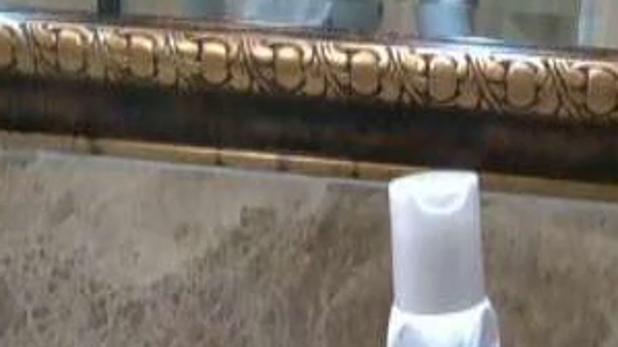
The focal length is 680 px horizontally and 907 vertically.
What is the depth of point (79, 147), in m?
0.368
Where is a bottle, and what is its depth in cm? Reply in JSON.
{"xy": [443, 343], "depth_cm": 20.6}
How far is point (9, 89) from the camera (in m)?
0.361
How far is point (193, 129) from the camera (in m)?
0.358
